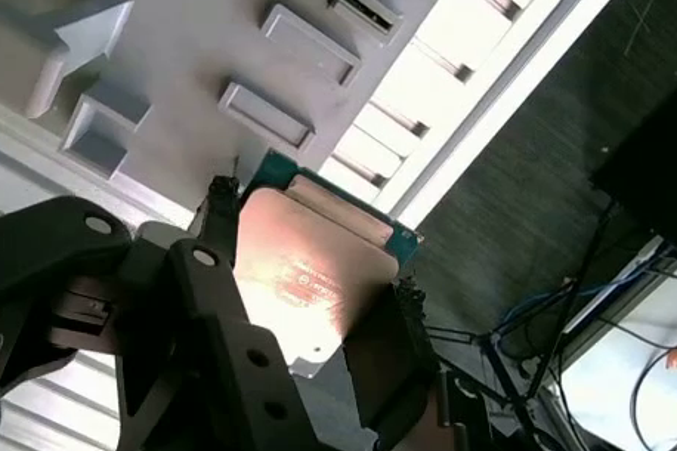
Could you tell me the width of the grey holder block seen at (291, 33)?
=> 1.9 cm
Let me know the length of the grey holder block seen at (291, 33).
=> 5.6 cm
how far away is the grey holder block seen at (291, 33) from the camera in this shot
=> 31.8 cm
